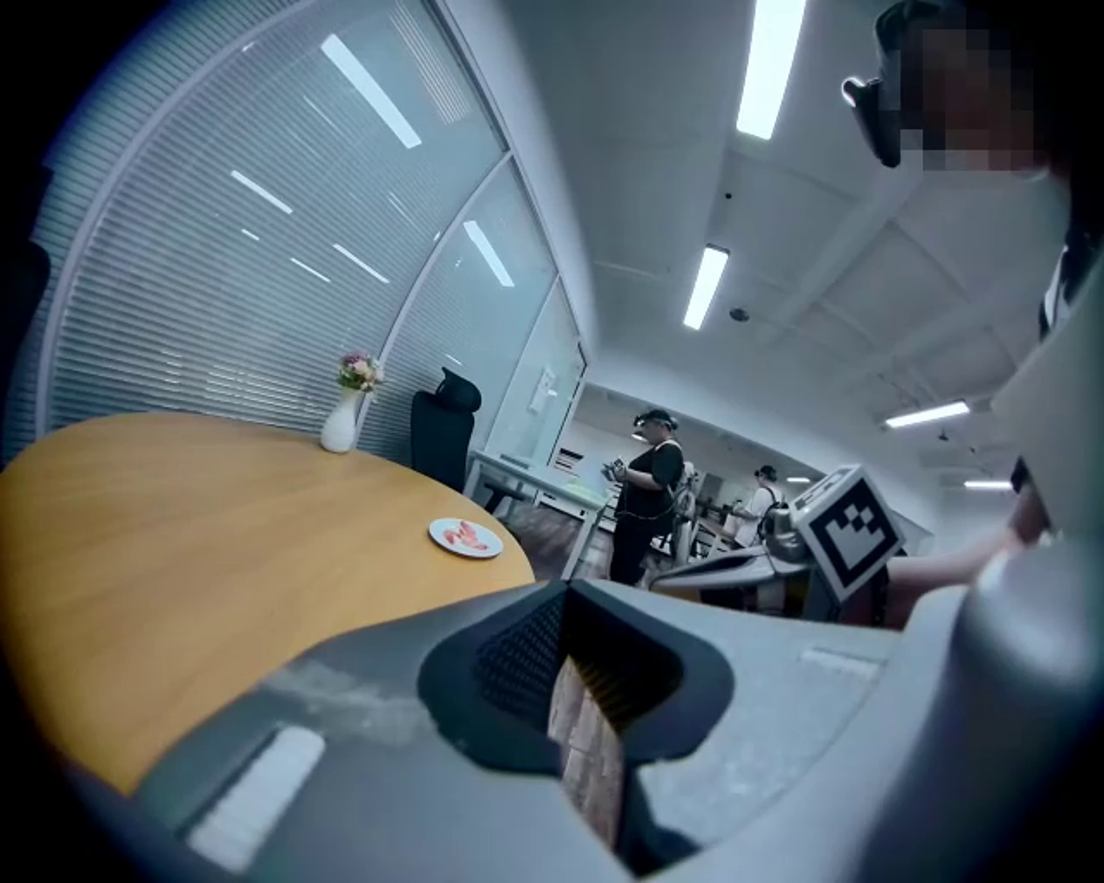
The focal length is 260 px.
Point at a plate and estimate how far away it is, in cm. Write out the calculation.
Location: (466, 538)
Edge pixels: (427, 529), (503, 548)
Span in the image = √((503 - 427)² + (548 - 529)²) = 78 px
Real span ≈ 15.8 cm
Depth = focal length · real span / span in the image = 260 · 15.8 / 78 = 52.7 cm
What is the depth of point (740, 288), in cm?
254.3
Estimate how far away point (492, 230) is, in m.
1.19
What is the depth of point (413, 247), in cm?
85.6
